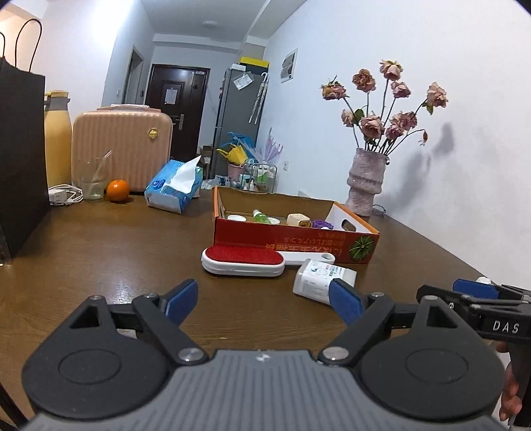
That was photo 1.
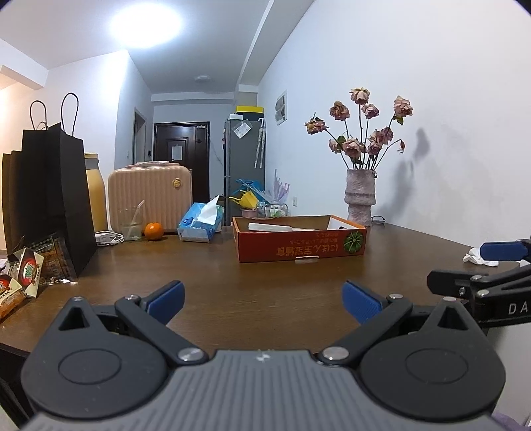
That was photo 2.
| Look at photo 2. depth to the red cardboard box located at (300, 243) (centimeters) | 57.0 |
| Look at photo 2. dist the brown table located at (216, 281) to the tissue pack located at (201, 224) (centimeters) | 28.9 |
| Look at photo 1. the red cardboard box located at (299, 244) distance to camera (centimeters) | 43.8 |
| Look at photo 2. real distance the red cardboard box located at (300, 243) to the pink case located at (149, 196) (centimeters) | 53.7 |
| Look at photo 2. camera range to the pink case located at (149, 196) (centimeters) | 77.9 |
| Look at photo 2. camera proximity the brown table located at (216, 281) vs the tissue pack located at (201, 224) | brown table |
